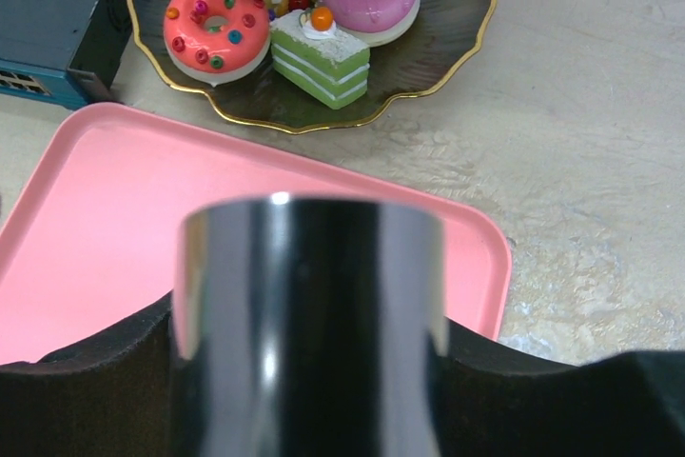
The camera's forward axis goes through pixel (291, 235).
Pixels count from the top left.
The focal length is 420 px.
### In the camera's frame, with x right, y down, z forward, what is the (x, y, z) position of the green cake slice in inches?
0.7, -3.9, 9.5

### Please provide the camera-relative position of the pink donut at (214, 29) as an (x, y, z) triple in inches, using the convention x right, y down, z forward.
-1.9, -5.0, 9.9

